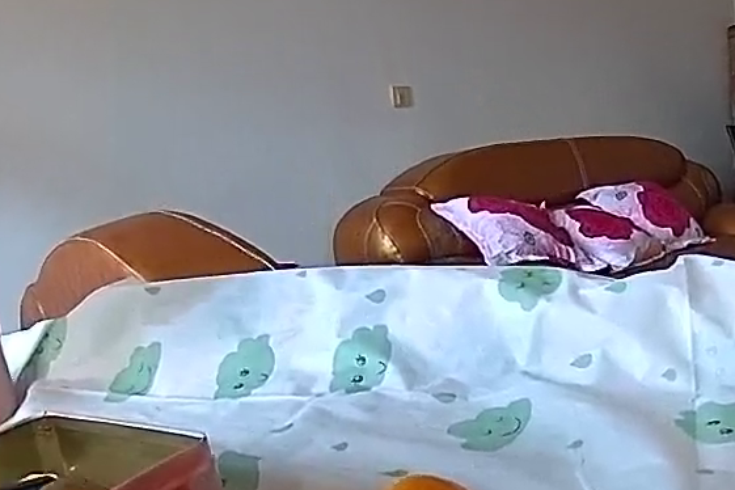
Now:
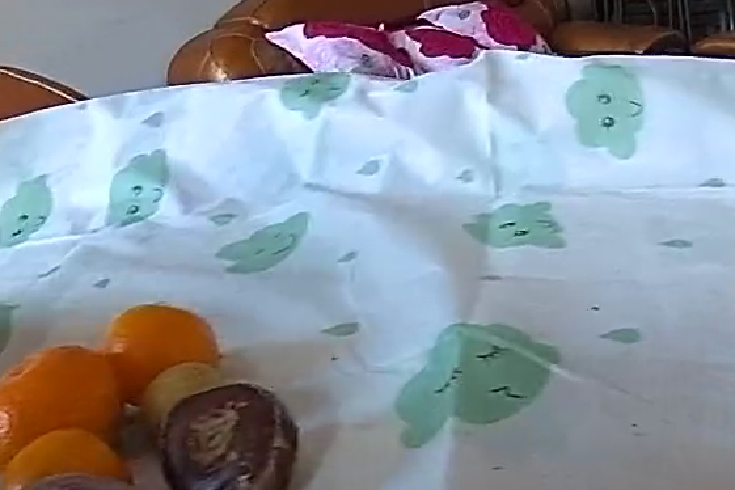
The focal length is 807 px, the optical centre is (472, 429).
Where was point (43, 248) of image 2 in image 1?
[269, 404]
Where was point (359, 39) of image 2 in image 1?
[522, 216]
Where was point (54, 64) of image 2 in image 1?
[225, 215]
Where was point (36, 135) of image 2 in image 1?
[255, 296]
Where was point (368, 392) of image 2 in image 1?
out of view
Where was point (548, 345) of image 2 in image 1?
out of view
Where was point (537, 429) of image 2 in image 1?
out of view
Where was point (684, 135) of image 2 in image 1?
out of view
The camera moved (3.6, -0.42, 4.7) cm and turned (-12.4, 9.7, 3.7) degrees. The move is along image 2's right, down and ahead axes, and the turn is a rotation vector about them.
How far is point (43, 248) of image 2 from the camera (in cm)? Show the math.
Match in image 1: (269, 404)
Lens distortion: too large to triangulate
Estimated depth ≈ 42.9 cm
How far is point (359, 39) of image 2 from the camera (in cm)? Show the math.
Match in image 1: (522, 216)
Lens distortion: too large to triangulate
Estimated depth ≈ 243.4 cm
